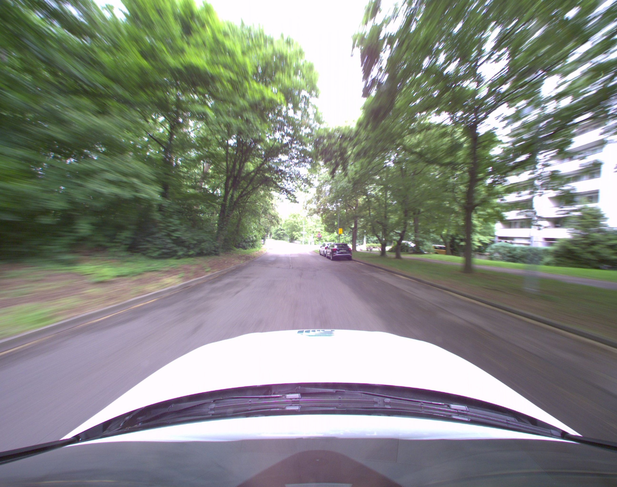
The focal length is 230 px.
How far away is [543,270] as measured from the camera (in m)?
12.8

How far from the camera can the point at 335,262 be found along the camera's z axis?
59.9ft

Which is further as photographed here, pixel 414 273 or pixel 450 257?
pixel 450 257

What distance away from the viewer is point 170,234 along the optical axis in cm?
1121

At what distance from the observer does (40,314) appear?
4.07 m

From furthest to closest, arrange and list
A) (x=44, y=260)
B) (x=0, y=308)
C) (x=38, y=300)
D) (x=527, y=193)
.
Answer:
1. (x=527, y=193)
2. (x=44, y=260)
3. (x=38, y=300)
4. (x=0, y=308)

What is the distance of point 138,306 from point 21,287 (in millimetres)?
2172

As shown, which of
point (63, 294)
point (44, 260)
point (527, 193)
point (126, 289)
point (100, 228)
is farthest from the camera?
point (527, 193)

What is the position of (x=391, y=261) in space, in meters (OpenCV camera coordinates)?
(5.87, 1.42, 17.12)

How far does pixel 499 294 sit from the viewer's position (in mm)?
6206

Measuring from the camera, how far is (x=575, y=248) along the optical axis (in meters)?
17.8

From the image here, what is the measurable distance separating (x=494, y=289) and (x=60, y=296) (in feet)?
36.3

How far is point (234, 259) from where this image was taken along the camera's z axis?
1773cm

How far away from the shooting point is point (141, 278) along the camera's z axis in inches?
296

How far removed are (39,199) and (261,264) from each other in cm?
1160

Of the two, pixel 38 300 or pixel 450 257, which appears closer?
pixel 38 300

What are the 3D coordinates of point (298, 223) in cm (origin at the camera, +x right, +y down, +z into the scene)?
(-453, -609, 7474)

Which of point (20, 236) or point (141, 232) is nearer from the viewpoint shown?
point (20, 236)

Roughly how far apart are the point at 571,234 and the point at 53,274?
98.7 ft

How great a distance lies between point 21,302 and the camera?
14.5 feet

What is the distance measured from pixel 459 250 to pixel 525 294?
3483cm

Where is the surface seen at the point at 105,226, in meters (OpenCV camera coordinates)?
(-7.77, -0.59, 8.67)

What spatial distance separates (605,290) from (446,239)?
27.7 m
